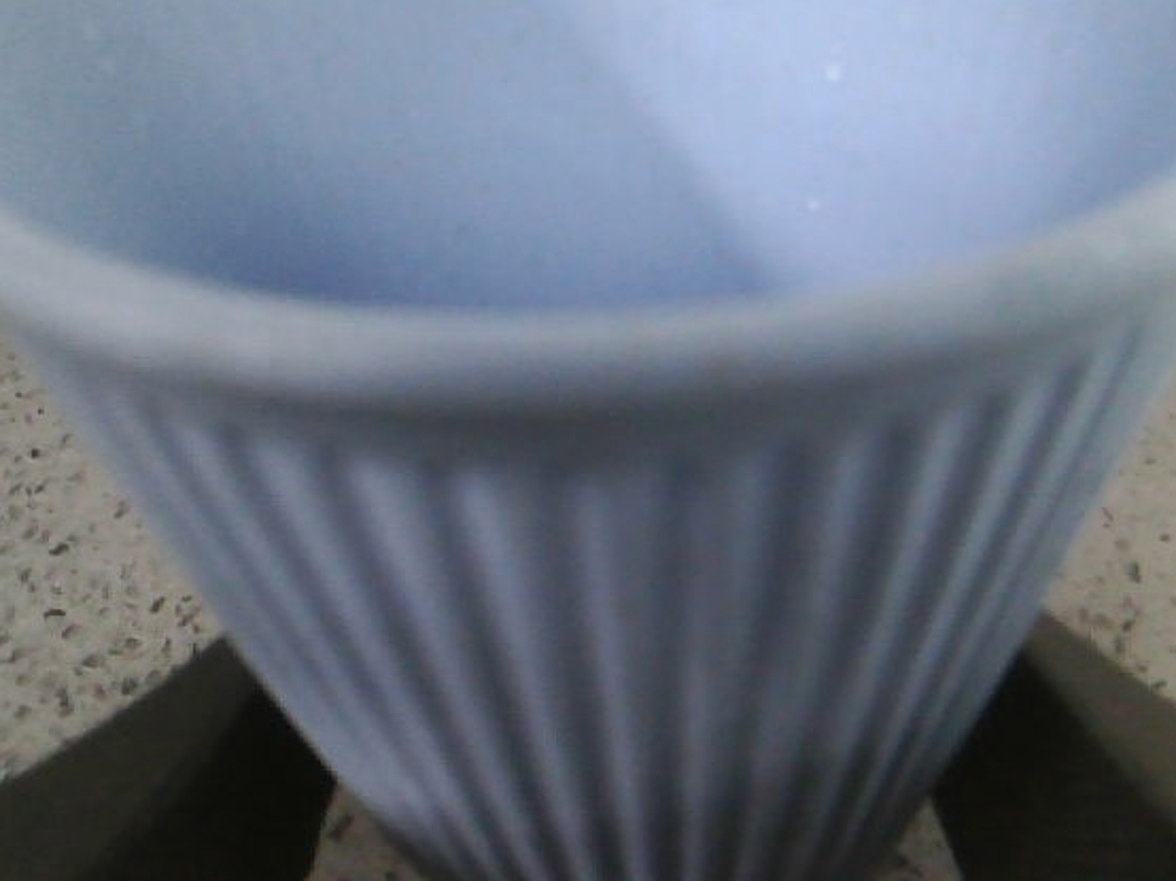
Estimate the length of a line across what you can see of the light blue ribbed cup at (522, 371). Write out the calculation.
Physical span ≈ 5.9 cm
Edge pixels: (43, 371), (1164, 371)
Span in pixels = 1164 − 43 = 1121 px
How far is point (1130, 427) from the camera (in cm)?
6.2
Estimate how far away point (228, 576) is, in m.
0.062
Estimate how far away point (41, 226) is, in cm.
7.3
